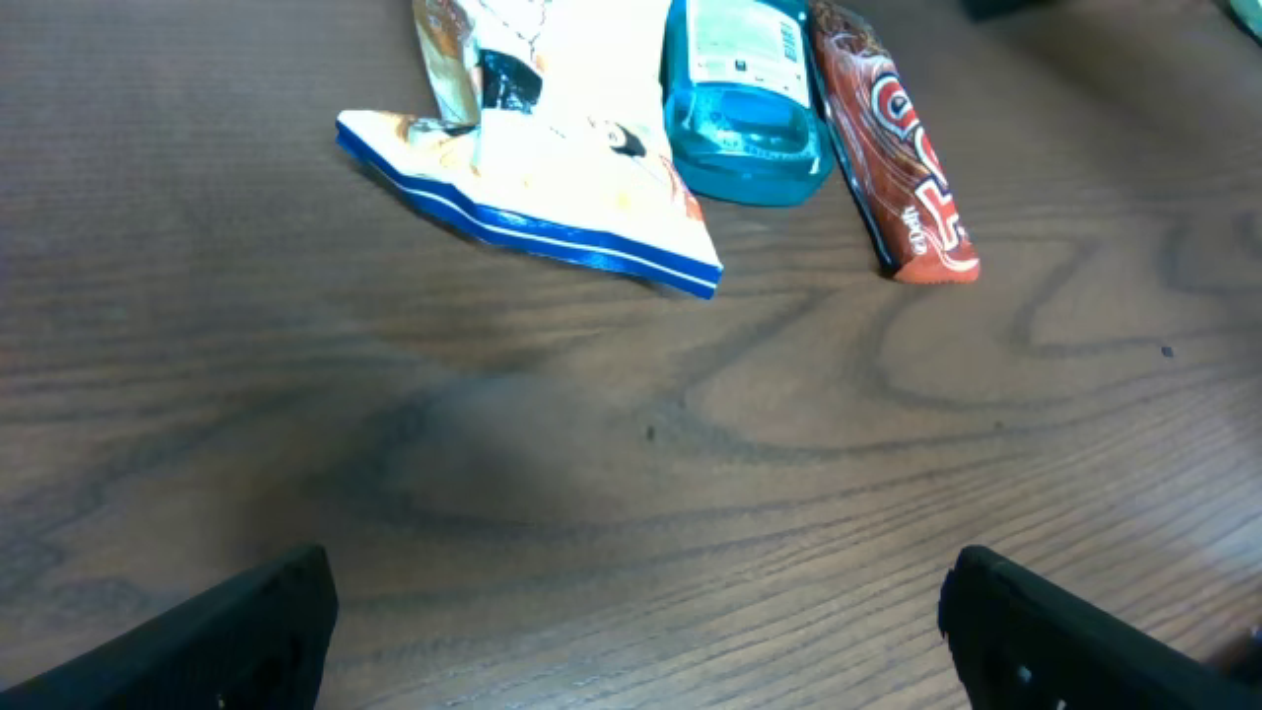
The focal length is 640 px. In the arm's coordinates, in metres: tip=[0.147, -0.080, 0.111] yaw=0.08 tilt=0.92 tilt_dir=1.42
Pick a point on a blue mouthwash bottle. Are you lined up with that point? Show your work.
Blue mouthwash bottle: pixel (746, 135)
Spot straight below the gripper: (521, 619)
Offset right in the picture ≈ 0.073 m
Offset up in the picture ≈ 0.188 m
Picture right, in the arm's axes = (cos(yaw), sin(yaw)) = (cos(0.08), sin(0.08)) = (0.997, 0.080)
Picture up, in the arm's axes = (-sin(yaw), cos(yaw)) = (-0.080, 0.997)
Move = offset right * picture right + offset up * picture up = 0.073 * (0.997, 0.080) + 0.188 * (-0.080, 0.997) = (0.058, 0.193) m
Target = tip + move = (0.147, -0.080) + (0.058, 0.193) = (0.205, 0.113) m
Length of the move = sqrt(0.058^2 + 0.193^2) = 0.202 m
Lined up (within 0.02 m)? 0.202 >= 0.02, so no
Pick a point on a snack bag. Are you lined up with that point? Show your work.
Snack bag: pixel (541, 168)
Spot straight below the gripper: (521, 619)
Offset right in the picture ≈ -0.011 m (measured in the arm's xy plane; from this camera angle, the point appears right of the landing spot)
Offset up in the picture ≈ 0.140 m
Picture right, in the arm's axes = (cos(yaw), sin(yaw)) = (cos(0.08), sin(0.08)) = (0.997, 0.080)
Picture up, in the arm's axes = (-sin(yaw), cos(yaw)) = (-0.080, 0.997)
Move = offset right * picture right + offset up * picture up = -0.011 * (0.997, 0.080) + 0.140 * (-0.080, 0.997) = (-0.022, 0.139) m
Target = tip + move = (0.147, -0.080) + (-0.022, 0.139) = (0.125, 0.059) m
Length of the move = sqrt((-0.022)^2 + 0.139^2) = 0.141 m
Lined up (within 0.02 m)? 0.141 >= 0.02, so no
